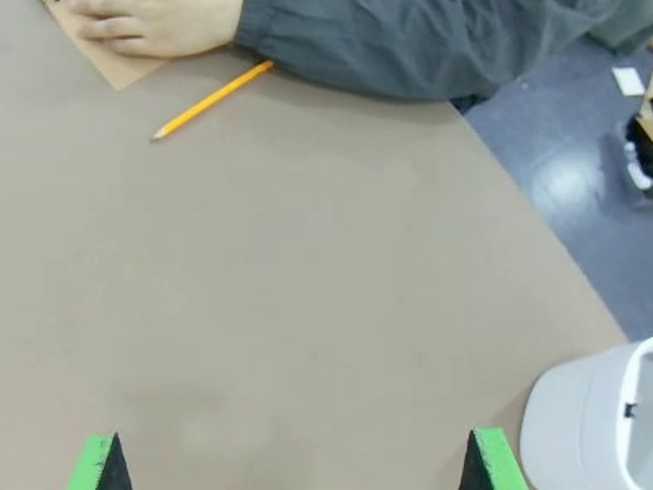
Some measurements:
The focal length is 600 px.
The distance from the camera to the surface at (441, 428) is 19.2 in.
The estimated distance from the surface at (112, 352) to the surface at (351, 467) is 8.3 in.
The z-distance from the camera to the surface at (354, 142) is 21.9 in.
From the lens, the surface at (112, 352) is about 17.5 in away.
As far as I can tell, the surface at (257, 423) is 17.8 in from the camera.
